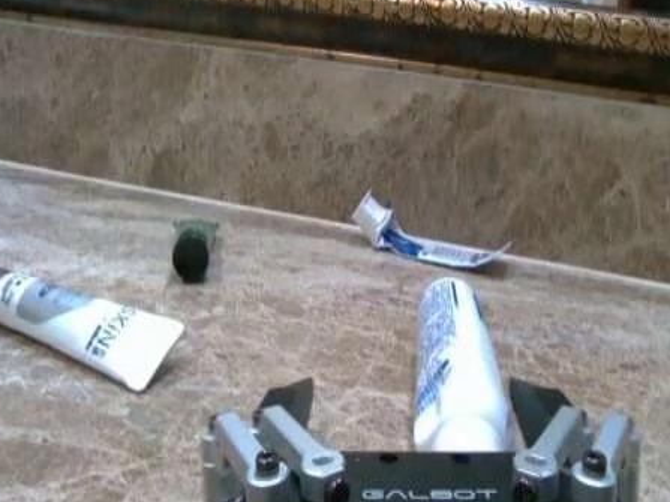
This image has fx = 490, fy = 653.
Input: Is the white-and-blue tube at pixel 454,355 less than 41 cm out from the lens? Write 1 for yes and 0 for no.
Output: 1
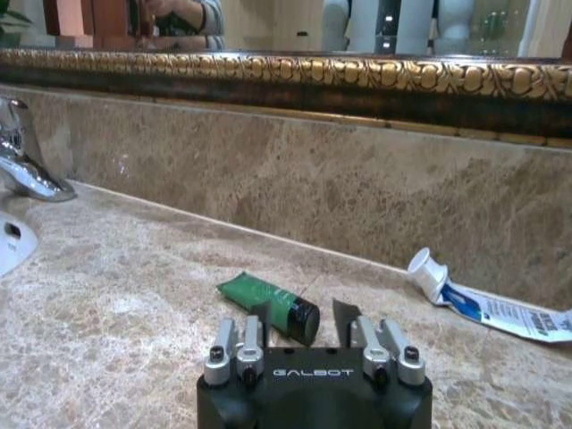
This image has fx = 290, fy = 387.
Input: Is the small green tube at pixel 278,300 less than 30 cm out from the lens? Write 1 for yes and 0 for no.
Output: 1
